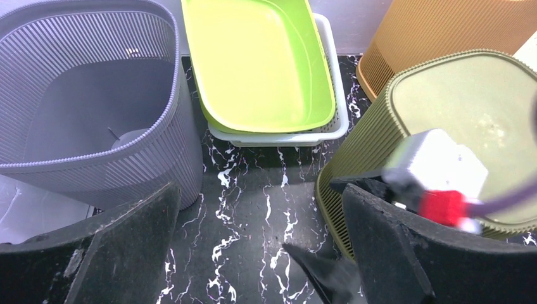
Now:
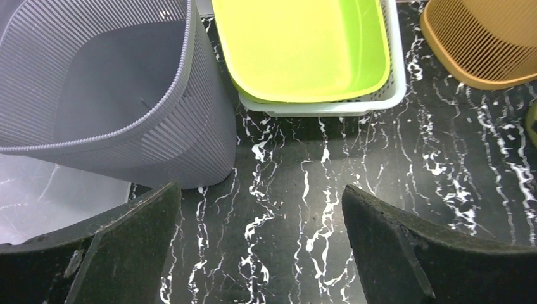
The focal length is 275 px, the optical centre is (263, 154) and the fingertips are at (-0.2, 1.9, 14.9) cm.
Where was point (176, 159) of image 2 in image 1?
[151, 182]
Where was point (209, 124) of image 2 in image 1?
[185, 151]
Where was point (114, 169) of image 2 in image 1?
[83, 191]
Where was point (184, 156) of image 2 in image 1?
[159, 180]
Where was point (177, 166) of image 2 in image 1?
[152, 188]
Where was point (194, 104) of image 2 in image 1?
[174, 133]
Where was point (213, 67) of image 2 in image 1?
[189, 101]
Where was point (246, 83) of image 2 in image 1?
[219, 115]
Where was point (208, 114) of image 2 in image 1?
[184, 143]
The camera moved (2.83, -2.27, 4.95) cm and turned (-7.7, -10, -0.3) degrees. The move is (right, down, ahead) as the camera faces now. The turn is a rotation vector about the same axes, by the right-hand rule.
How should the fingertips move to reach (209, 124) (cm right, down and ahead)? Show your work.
Same point in image 1: (185, 151)
Lens distortion: small
With the camera's turn undone = (185, 151) rotated by (7.7, 10, 0.3) degrees = (235, 114)
Disparity in x = 235 − 209 = 26 px
Pixels from centre = 235 − 263 = -28 px
Depth = (focal length × move right − pixels from centre × move ahead) ÷ disparity = (275 × 2.83 − (-28) × 4.95) ÷ 26 = (778.25 − (-138.6)) ÷ 26 = 916.85 ÷ 26 = 35.3 cm
Right of the camera = (x − centre x) × depth ÷ focal length = (209 − 263) × 35.3 ÷ 275 = -6.9 cm
Down from the camera = (y − centre y) × depth ÷ focal length = (124 − 154) × 35.3 ÷ 275 = -3.9 cm
Offset = (right, down, depth) − fingertips = (-6.9, -3.9, 35.3) − (-0.2, 1.9, 14.9) = (-6.7, -5.8, 20.4) cm
Is that point where the fingertips would close? no
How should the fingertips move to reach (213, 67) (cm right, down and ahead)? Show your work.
Same point in image 1: (189, 101)
Lens distortion: small
With the camera's turn undone = (189, 101) rotated by (7.7, 10, 0.3) degrees = (237, 63)
Disparity in x = 237 − 213 = 24 px
Pixels from centre = 237 − 263 = -26 px
Depth = (focal length × move right − pixels from centre × move ahead) ÷ disparity = (275 × 2.83 − (-26) × 4.95) ÷ 24 = (778.25 − (-128.7)) ÷ 24 = 906.95 ÷ 24 = 37.8 cm
Right of the camera ≈ -7.0 cm
Down from the camera ≈ -12.1 cm
Offset = (right, down, depth) − fingertips = (-7.0, -12.1, 37.8) − (-0.2, 1.9, 14.9) = (-6.8, -14.0, 22.9) cm
Is that point where the fingertips would close? no
